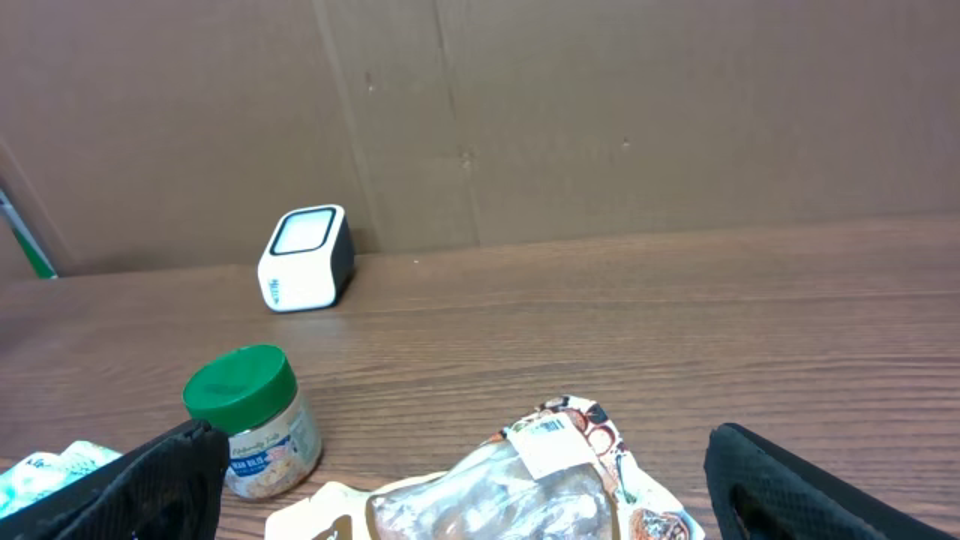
- Suppose you trimmed away the left half of the picture. Would most of the jar remain?
[a] yes [b] no
- b
- If you had to point to where the jar isn't, would you point right or left of centre?
[a] right [b] left
- a
